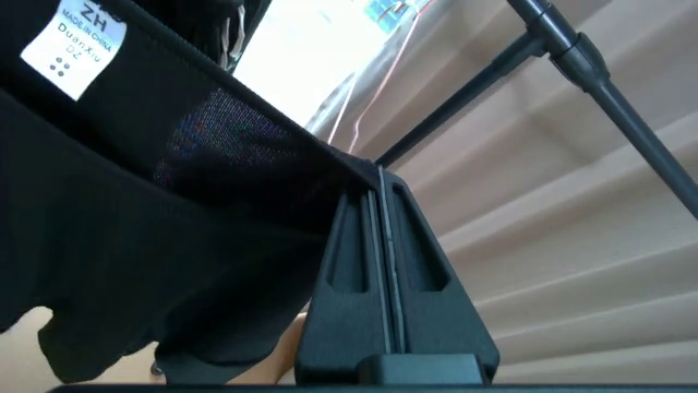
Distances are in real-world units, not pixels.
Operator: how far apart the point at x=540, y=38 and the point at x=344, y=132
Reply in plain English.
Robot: It comes to 0.503 m.
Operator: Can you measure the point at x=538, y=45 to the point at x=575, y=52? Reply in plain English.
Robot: Just about 0.031 m.
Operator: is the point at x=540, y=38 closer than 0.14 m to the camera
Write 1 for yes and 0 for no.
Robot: 0
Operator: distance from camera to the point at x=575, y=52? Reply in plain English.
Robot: Somewhere near 0.305 m.
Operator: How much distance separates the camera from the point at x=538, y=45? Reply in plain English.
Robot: I'd estimate 0.317 m.
